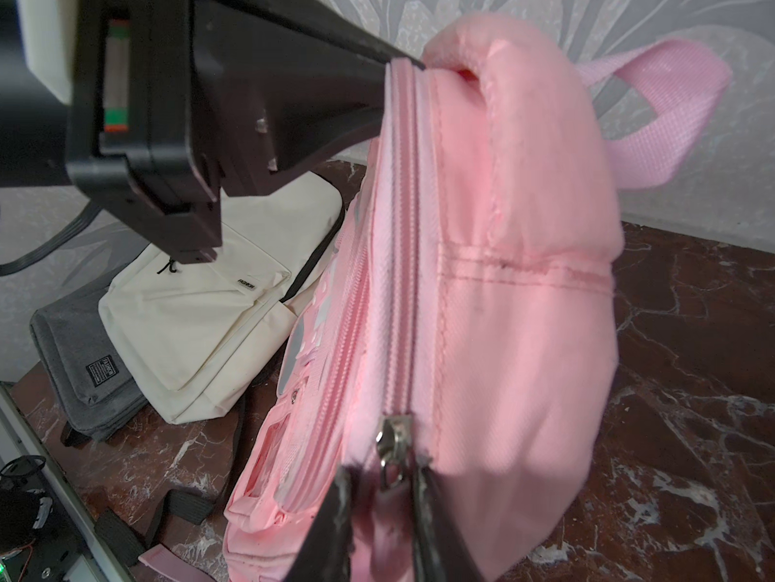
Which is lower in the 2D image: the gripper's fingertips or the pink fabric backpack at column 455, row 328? The gripper's fingertips.
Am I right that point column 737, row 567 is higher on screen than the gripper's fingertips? No.
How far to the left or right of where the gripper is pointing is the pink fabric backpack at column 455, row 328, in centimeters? 1.8 cm to the right.
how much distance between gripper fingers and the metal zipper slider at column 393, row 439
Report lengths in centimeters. Around 2.6 cm.
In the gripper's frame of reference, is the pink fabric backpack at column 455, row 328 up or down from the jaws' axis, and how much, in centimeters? 4.3 cm up.
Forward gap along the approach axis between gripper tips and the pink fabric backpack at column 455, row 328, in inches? Around 0.3 in.
